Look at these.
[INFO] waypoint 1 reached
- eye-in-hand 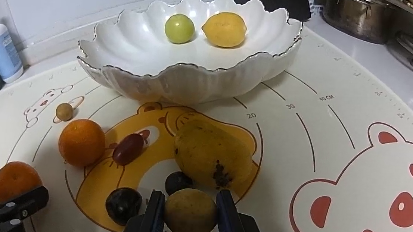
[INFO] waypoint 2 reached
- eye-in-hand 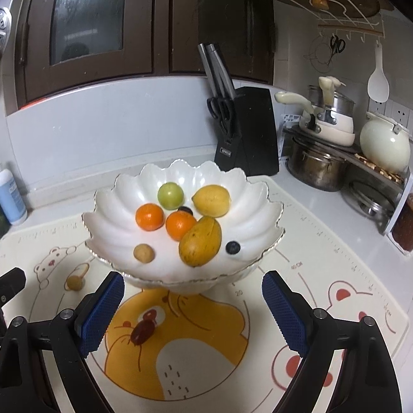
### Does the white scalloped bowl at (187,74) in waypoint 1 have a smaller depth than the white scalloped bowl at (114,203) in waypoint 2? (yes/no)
Yes

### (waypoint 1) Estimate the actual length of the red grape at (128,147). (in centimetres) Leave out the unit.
3.3

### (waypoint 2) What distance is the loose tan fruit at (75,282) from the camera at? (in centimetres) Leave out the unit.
21.7

